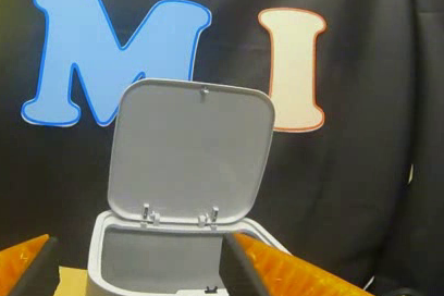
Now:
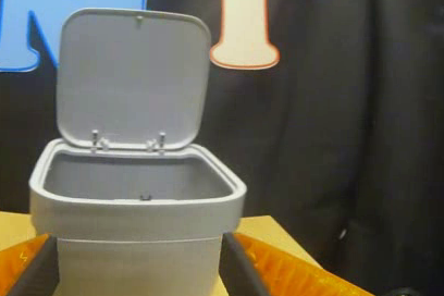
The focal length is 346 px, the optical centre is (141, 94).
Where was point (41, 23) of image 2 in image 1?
[85, 76]
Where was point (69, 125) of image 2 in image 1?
[118, 198]
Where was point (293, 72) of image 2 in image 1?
[336, 132]
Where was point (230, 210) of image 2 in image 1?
out of view
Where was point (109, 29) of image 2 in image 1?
[172, 102]
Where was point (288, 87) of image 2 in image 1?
[330, 148]
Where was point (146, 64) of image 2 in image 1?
[206, 139]
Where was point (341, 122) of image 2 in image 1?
[378, 181]
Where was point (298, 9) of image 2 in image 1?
[345, 67]
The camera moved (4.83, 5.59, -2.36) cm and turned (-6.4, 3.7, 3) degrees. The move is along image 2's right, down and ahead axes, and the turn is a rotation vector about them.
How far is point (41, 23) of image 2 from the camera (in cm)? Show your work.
Match in image 1: (85, 76)
Lens distortion: too large to triangulate
Depth by eye ≈ 66.5 cm
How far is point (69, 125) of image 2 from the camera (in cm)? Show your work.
Match in image 1: (118, 198)
Lens distortion: too large to triangulate
Depth by eye ≈ 45.0 cm
